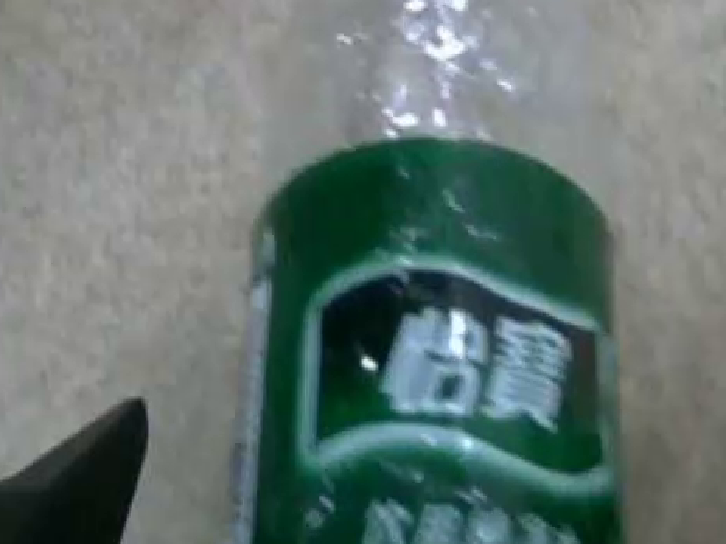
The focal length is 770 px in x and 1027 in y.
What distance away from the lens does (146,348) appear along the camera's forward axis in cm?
16.0

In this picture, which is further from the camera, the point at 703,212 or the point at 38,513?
the point at 703,212

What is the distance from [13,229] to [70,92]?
2.7cm

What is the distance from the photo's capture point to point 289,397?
9.5 cm

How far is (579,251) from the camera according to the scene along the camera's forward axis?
0.104m

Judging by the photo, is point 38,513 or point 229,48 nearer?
point 38,513

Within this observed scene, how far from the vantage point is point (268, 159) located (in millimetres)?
168

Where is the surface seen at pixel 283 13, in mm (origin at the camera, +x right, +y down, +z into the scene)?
(-18, -44, 178)

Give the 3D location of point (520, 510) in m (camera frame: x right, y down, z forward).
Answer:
(0.018, 0.020, 0.086)

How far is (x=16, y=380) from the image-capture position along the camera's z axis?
0.163m

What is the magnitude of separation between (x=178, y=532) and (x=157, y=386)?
0.023m

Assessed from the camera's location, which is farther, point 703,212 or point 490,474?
point 703,212

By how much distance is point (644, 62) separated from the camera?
16.0cm

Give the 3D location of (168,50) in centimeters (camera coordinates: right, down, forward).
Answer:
(-4.4, -3.8, 18.0)

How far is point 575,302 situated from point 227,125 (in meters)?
0.096

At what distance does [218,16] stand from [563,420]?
12.0 cm

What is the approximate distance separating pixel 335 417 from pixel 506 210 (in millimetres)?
29

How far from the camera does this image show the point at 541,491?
3.46 inches

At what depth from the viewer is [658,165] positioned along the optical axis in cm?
15.3

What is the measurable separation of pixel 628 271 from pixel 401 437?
7.9 cm

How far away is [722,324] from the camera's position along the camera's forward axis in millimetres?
143
